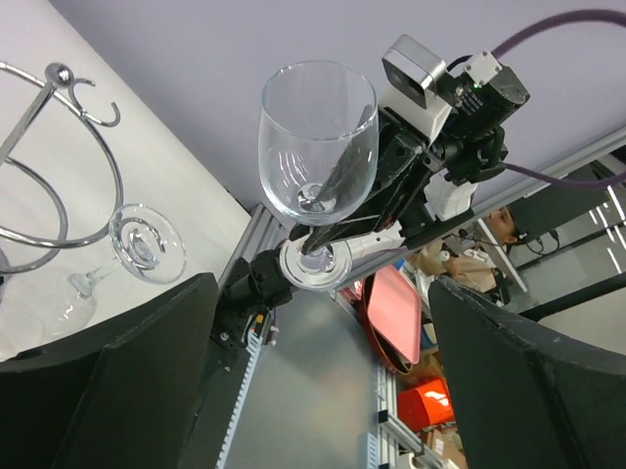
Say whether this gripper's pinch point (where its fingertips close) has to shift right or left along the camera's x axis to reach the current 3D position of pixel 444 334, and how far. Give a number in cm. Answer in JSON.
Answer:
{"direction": "right", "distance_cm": 4.2}

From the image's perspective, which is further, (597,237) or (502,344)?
(597,237)

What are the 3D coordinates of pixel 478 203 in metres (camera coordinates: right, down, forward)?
(0.358, -0.070, 0.848)

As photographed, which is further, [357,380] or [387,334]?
[387,334]

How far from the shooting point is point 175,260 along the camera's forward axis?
0.32 m

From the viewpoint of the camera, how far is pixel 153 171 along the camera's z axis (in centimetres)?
69.0

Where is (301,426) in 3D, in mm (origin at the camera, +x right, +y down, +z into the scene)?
(-29, 341, 676)

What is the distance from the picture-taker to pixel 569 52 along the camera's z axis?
0.67m

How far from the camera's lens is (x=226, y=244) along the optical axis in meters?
0.76

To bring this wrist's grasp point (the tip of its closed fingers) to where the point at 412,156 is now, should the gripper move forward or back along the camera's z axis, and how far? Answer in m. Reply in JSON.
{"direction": "forward", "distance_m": 0.141}

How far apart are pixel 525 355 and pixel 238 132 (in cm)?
83.4

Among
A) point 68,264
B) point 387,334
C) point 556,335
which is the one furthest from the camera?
point 387,334

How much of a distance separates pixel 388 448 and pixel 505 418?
2.942ft

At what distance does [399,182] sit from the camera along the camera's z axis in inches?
12.37

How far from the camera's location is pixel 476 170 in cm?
40.4

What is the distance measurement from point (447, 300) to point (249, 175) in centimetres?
81.2

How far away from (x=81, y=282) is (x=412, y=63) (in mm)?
325

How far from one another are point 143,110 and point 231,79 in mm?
186

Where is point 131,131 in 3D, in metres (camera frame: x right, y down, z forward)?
(-0.342, -0.190, 0.695)

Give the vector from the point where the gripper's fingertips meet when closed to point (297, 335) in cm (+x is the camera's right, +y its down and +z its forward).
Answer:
(-4.3, 19.1, 65.1)

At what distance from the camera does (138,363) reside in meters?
0.09

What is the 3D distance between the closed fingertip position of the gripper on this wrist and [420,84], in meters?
0.18

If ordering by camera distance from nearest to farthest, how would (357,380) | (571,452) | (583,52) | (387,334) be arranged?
(571,452)
(583,52)
(357,380)
(387,334)

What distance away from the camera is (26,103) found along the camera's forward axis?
545 mm

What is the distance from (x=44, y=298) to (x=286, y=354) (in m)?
0.42

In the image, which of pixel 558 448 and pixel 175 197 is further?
pixel 175 197

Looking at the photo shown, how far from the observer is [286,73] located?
0.21 meters
